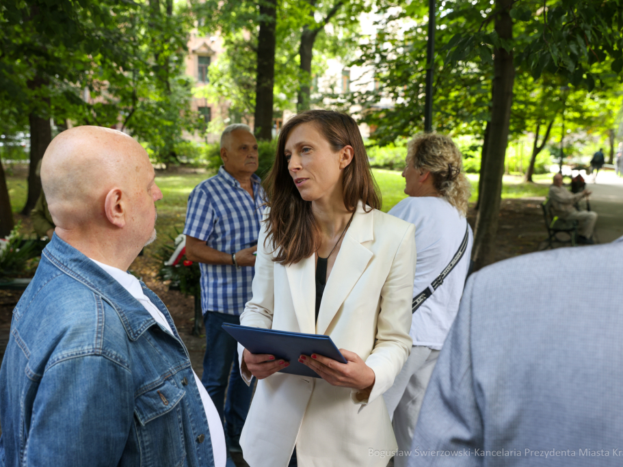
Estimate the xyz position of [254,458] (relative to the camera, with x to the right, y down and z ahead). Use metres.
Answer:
(-0.23, 0.91, 2.05)

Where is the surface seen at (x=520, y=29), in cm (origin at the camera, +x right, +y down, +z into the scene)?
(337, -329, 818)

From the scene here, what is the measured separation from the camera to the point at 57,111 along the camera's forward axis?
29.1ft

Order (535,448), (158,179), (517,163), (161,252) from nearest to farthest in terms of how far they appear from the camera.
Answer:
(535,448), (161,252), (158,179), (517,163)

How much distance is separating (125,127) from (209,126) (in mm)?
25307

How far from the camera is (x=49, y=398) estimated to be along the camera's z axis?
112cm

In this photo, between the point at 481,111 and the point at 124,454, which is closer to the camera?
the point at 124,454

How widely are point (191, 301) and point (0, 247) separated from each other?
2616mm

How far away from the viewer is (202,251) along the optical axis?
3.43 m

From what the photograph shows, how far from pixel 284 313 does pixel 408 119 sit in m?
7.15

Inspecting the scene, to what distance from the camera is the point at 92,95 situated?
812 centimetres

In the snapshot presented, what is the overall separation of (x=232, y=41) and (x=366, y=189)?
16.5m

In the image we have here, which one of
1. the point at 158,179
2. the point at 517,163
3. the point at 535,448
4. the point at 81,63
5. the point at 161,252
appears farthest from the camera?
the point at 517,163

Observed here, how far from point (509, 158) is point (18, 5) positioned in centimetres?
3096

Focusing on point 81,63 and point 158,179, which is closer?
point 81,63

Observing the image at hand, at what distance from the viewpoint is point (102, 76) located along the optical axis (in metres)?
8.12

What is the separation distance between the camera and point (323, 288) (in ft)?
7.02

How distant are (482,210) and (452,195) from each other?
5001 mm

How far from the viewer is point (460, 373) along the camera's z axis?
39.8 inches

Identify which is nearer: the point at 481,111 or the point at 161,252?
the point at 161,252

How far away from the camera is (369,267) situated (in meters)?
2.05

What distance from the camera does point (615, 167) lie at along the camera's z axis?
120 cm

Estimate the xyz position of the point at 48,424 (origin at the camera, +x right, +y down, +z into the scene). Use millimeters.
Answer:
(-581, 423, 1120)
